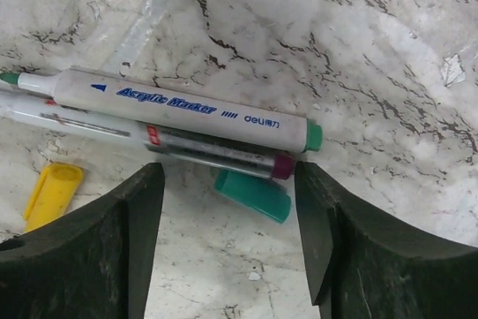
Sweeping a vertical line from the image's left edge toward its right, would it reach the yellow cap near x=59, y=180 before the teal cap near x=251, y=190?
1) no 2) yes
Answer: 2
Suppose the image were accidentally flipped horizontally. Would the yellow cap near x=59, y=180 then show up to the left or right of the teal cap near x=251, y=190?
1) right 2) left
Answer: 1
